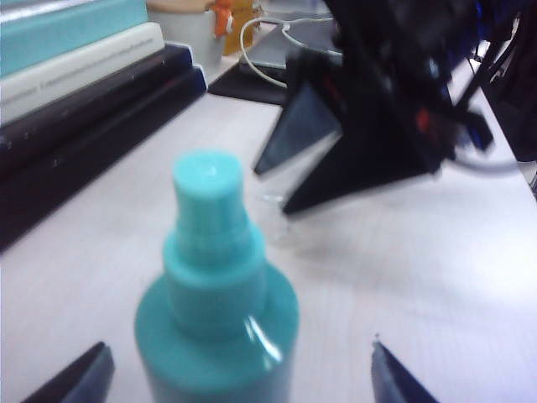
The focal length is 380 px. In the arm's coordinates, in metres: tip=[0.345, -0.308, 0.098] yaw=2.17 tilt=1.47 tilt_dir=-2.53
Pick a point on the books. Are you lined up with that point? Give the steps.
Books: pixel (76, 84)
Going straight down, the gripper lands at: (238, 355)
Error right in the picture ≈ -0.148 m
Error up in the picture ≈ 0.237 m
Picture right, in the arm's axes = (cos(yaw), sin(yaw)) = (cos(2.17), sin(2.17)) = (-0.564, 0.826)
Picture up, in the arm's axes = (-sin(yaw), cos(yaw)) = (-0.826, -0.564)
Move = error right · picture right + error up · picture up = -0.148 · (-0.564, 0.826) + 0.237 · (-0.826, -0.564) = (-0.112, -0.256) m
Target = tip + move = (0.345, -0.308) + (-0.112, -0.256) = (0.233, -0.564) m
Length of the move = √((-0.112)² + (-0.256)²) = 0.279 m
Lined up (within 0.02 m)? 0.279 ≥ 0.02, so no
